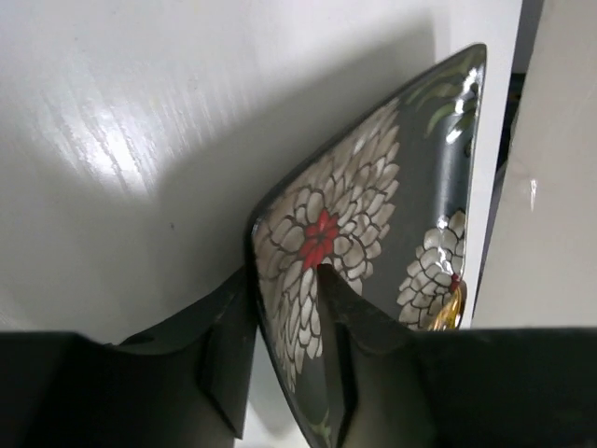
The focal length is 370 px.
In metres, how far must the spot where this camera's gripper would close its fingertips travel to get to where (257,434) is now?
0.10

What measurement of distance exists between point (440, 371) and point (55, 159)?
0.09 meters

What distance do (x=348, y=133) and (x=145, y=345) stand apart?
11.3cm

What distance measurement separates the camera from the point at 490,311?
1.941ft

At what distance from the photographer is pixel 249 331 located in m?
0.12

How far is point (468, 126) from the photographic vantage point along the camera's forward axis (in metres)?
0.22

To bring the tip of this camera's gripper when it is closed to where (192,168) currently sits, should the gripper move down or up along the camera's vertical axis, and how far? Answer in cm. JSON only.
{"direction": "up", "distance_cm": 3.5}

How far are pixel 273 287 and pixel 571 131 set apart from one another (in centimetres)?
39.7

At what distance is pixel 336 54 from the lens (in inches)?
5.79

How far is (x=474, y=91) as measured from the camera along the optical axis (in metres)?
0.20

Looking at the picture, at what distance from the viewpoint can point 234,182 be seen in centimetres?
12.6

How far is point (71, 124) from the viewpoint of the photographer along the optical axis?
0.09m

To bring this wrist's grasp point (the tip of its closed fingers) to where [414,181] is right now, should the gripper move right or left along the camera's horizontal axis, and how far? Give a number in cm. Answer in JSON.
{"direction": "right", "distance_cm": 7.2}

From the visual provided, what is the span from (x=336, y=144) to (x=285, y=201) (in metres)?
0.03

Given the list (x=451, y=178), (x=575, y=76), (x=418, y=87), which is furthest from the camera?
(x=575, y=76)

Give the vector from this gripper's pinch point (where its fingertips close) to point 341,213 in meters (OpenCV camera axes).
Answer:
(0.024, -0.023, 0.016)

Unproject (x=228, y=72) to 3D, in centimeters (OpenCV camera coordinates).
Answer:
(-2.3, -4.8, 11.2)

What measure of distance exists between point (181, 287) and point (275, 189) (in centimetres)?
4.9

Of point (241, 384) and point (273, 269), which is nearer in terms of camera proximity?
point (241, 384)

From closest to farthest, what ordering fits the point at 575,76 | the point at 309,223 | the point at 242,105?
the point at 242,105 < the point at 309,223 < the point at 575,76

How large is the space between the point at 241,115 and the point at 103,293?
69mm

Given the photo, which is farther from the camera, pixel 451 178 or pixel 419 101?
pixel 451 178

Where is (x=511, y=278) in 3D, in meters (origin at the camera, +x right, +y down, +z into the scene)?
(0.307, 0.072, 0.529)

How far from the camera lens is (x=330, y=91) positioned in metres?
0.15

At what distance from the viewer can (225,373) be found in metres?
0.08

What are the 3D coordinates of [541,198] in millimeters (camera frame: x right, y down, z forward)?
(290, -37, 436)

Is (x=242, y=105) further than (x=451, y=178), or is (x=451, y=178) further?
(x=451, y=178)
